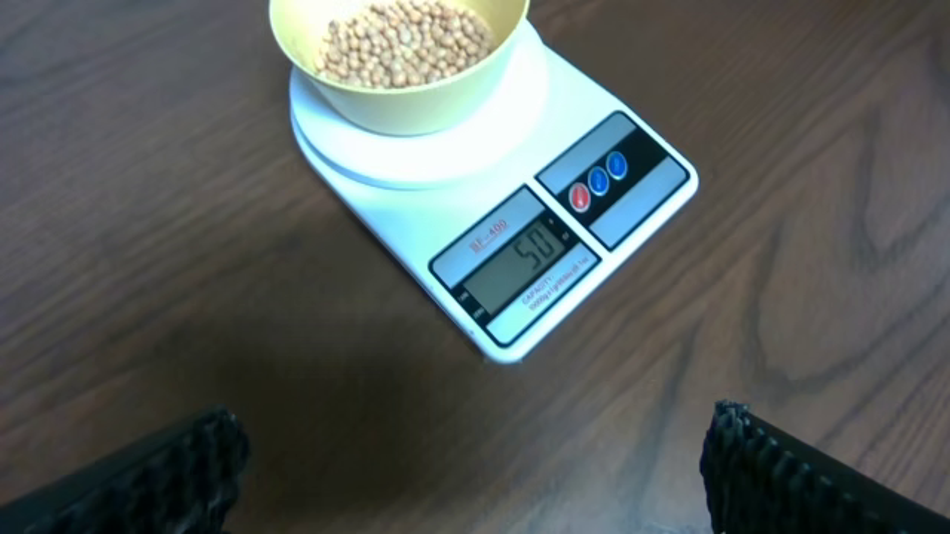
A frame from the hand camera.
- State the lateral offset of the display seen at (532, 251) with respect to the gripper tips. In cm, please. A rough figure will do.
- Right 3 centimetres
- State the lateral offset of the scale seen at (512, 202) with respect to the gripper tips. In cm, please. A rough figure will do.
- Right 2 centimetres
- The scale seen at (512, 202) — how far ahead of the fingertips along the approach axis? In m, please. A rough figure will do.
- 0.16 metres
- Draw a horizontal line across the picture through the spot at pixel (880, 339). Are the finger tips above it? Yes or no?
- No
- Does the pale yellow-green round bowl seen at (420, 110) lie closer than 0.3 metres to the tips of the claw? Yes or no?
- Yes
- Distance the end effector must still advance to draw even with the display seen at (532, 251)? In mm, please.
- 144 millimetres
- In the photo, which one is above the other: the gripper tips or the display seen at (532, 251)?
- The display seen at (532, 251)
